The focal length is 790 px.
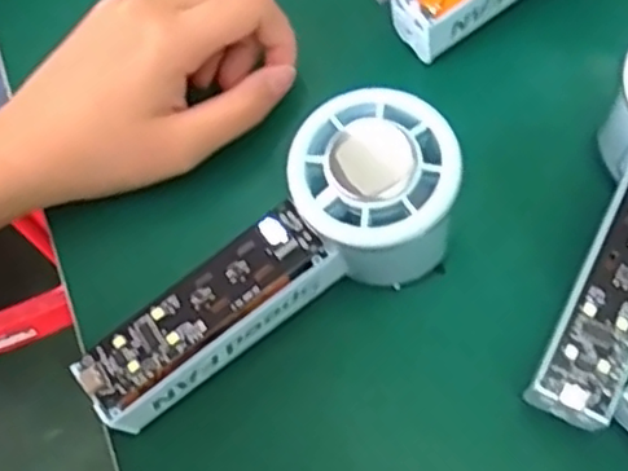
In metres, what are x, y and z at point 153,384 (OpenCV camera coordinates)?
(-0.054, 0.050, 0.266)

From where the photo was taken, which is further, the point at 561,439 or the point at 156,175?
the point at 156,175

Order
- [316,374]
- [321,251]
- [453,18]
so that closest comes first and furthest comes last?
[321,251] < [316,374] < [453,18]

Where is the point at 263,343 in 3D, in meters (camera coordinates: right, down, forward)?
(-0.019, 0.040, 0.295)

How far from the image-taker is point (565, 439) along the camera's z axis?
284 mm

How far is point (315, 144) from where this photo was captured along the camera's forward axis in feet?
0.887

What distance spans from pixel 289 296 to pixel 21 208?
11.4 centimetres

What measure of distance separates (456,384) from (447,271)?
44mm

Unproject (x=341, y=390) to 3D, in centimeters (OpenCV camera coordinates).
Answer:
(1.0, 5.8, 29.7)

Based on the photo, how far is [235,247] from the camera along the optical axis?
27.3 centimetres

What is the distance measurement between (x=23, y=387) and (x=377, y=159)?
915 millimetres

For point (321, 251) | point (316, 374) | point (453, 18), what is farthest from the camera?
point (453, 18)

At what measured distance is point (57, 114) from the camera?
309 millimetres

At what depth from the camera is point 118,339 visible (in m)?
0.270

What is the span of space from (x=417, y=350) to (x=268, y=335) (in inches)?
2.24

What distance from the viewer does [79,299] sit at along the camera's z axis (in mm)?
343

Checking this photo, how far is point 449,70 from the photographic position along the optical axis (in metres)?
0.355

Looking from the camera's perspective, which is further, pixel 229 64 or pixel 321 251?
pixel 229 64

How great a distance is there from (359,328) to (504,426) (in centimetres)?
6.5

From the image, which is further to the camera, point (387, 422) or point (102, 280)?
point (102, 280)

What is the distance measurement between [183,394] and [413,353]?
8.7 cm

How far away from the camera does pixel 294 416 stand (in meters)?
0.296

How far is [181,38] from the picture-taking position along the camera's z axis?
0.996 feet
